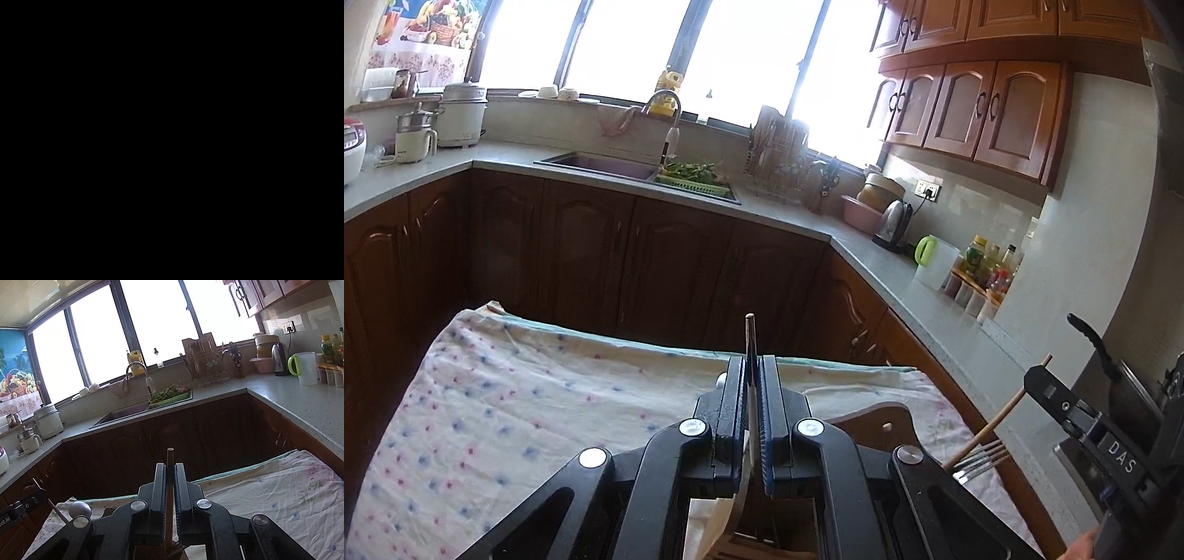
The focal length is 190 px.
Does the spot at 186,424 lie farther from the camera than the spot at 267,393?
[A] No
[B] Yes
[B] Yes
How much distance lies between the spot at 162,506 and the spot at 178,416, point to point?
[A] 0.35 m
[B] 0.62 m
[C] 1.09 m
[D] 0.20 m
[C] 1.09 m
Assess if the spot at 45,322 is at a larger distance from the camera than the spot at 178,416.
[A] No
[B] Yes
[B] Yes
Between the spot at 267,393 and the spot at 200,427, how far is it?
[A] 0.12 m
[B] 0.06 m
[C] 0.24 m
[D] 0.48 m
[D] 0.48 m
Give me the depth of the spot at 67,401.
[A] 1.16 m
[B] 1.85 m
[B] 1.85 m
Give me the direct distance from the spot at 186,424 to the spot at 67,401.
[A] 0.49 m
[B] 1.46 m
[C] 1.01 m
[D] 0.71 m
[B] 1.46 m
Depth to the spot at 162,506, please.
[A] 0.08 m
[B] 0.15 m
[A] 0.08 m
